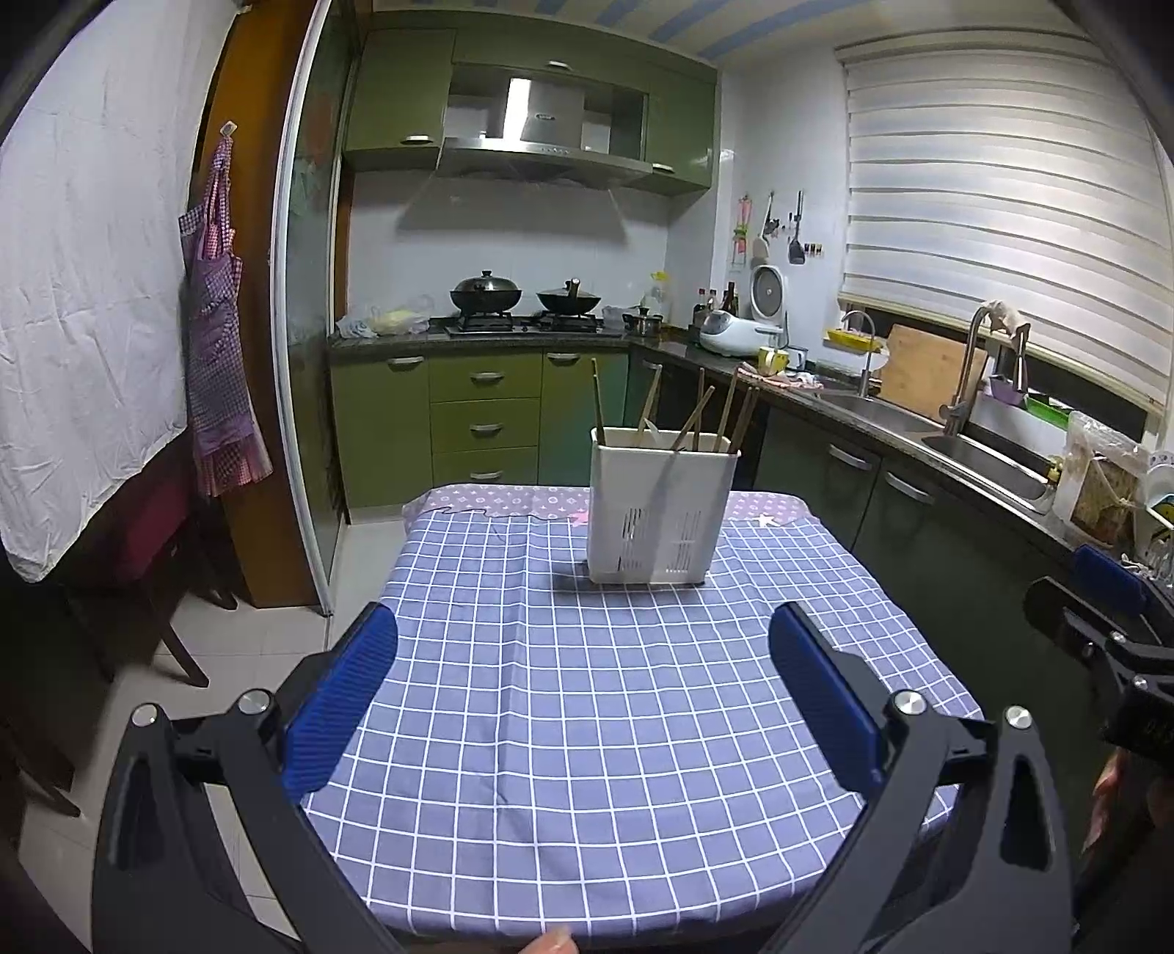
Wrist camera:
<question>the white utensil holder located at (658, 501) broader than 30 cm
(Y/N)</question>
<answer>N.</answer>
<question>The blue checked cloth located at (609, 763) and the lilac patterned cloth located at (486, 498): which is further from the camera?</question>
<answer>lilac patterned cloth</answer>
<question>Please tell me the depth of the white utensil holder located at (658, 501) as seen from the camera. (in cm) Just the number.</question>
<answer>44.0</answer>
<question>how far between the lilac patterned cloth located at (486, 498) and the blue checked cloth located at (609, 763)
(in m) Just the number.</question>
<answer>0.439</answer>
